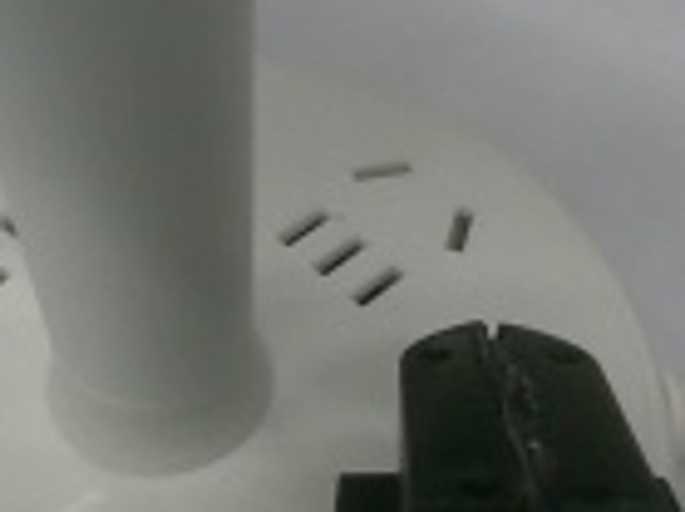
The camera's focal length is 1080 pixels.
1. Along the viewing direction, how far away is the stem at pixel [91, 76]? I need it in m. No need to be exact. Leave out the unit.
0.08
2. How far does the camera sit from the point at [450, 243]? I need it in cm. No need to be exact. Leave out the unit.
13
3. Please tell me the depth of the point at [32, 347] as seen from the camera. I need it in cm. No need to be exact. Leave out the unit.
12
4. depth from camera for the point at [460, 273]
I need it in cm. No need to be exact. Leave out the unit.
13
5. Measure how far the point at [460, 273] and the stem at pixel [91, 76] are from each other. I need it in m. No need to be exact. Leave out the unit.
0.07
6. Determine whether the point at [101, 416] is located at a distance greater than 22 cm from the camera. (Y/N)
N
